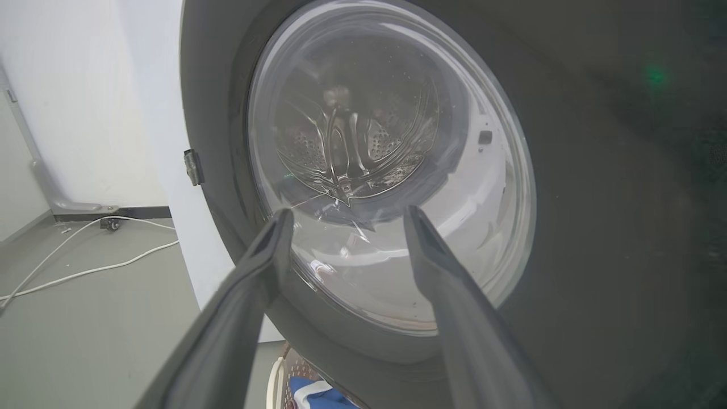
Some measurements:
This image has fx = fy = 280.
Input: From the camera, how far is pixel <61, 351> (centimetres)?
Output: Roughly 57.8 centimetres
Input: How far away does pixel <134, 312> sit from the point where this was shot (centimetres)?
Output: Roughly 68.6 centimetres
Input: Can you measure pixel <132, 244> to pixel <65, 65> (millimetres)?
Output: Roughly 570 millimetres
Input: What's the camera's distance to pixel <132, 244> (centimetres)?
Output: Roughly 91.4 centimetres
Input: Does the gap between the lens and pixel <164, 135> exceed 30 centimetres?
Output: Yes
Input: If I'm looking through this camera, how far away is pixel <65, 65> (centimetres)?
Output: Roughly 76.2 centimetres
